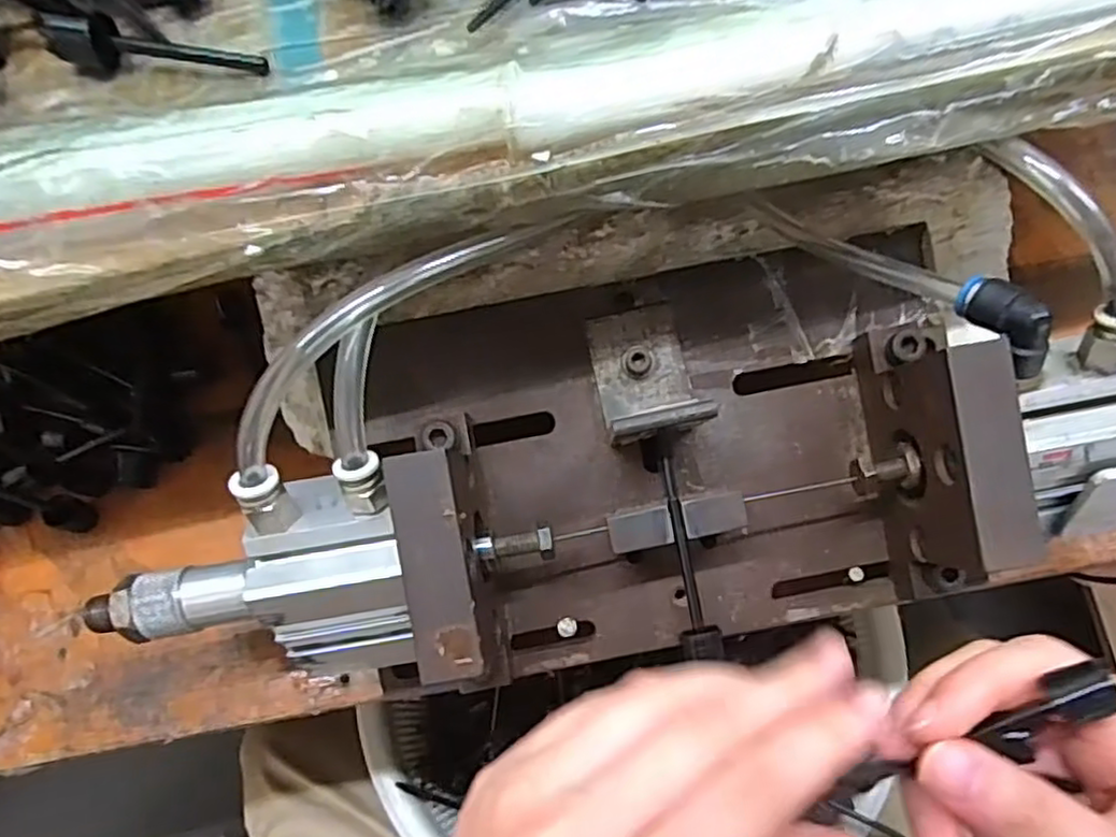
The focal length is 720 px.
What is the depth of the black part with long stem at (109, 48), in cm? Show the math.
Edges: (55, 56), (264, 56)
Physical size ≈ 6.2 cm
Apparent size = 264 − 55 = 209 px
Distance from the camera = focal length × physical size ÷ apparent size = 720 × 6.2 ÷ 209 = 21.4 cm
